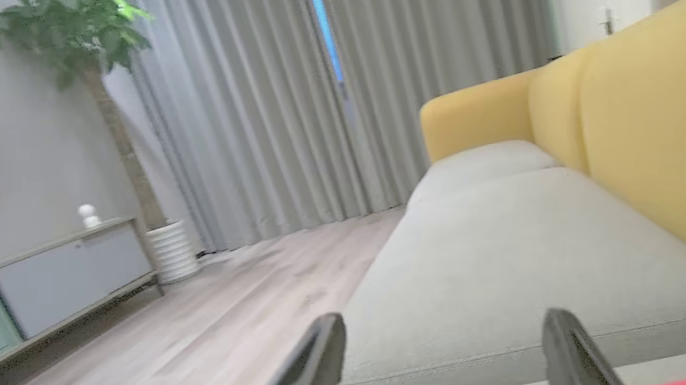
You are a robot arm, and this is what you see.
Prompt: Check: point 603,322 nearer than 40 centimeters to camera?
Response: no

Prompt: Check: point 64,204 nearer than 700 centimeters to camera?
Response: yes

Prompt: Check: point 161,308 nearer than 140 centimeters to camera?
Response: no

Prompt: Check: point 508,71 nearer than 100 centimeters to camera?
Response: no

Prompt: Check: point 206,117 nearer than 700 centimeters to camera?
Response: yes

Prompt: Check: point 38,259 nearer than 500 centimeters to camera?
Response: yes

